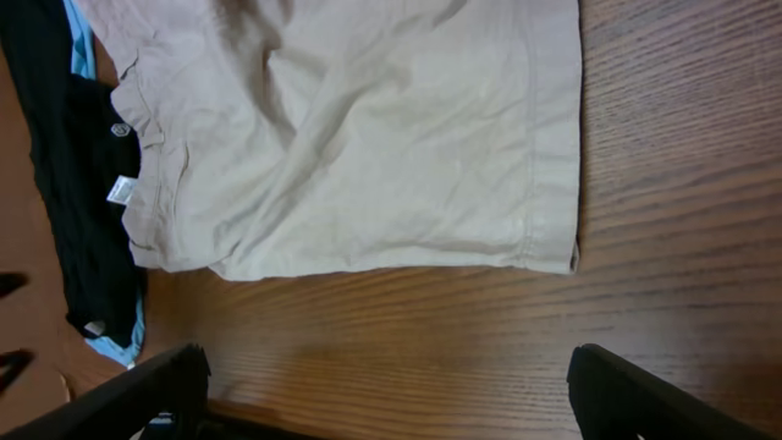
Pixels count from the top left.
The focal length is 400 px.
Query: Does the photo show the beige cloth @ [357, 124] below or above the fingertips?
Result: above
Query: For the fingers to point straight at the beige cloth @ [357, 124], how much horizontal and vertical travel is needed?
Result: left: 2.6 centimeters and up: 0.7 centimeters
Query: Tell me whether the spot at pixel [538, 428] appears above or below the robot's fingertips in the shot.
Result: below
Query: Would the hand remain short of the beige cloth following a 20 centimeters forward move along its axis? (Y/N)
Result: Y
